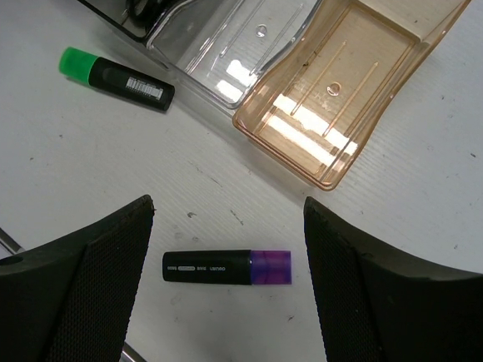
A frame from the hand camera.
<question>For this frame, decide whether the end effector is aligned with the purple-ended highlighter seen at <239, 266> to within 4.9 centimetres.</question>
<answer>No.</answer>
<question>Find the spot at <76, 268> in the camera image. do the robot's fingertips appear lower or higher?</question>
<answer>Higher.</answer>
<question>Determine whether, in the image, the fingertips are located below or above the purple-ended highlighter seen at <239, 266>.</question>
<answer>Above.</answer>
